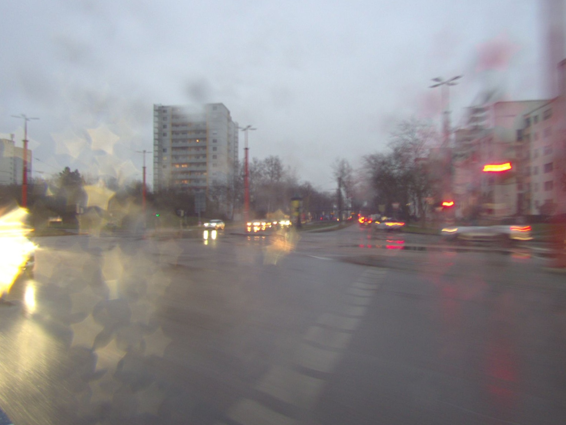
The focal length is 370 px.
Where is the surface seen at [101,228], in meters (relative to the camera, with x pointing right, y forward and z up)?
(-38.18, 76.73, -3.19)

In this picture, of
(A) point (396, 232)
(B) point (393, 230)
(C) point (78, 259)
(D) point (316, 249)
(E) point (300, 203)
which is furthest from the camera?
(E) point (300, 203)

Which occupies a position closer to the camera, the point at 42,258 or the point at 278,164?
the point at 42,258

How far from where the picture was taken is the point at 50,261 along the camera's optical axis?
1338cm

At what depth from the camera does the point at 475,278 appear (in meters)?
8.56

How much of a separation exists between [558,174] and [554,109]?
62.5 inches

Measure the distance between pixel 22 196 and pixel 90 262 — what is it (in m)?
34.3

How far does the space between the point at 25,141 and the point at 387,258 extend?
138 ft

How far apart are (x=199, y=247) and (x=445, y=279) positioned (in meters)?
13.5

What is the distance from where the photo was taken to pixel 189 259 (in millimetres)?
13380

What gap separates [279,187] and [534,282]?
215 feet

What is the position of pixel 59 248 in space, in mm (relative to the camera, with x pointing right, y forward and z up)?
(-11631, 18939, -1839)

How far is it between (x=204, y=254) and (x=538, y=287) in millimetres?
11295

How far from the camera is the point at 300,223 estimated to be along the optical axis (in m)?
52.7

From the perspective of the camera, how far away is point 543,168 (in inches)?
2390

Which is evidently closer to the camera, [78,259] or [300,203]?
[78,259]

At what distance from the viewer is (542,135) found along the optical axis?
6091cm

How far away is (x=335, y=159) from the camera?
69268mm

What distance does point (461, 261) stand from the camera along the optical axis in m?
11.9

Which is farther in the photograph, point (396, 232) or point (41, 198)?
point (41, 198)

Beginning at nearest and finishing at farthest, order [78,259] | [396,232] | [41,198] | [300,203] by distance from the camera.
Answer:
[78,259] < [396,232] < [300,203] < [41,198]

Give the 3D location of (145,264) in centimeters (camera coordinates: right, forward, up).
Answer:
(-460, 1221, -167)

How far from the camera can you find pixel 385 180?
2022 inches
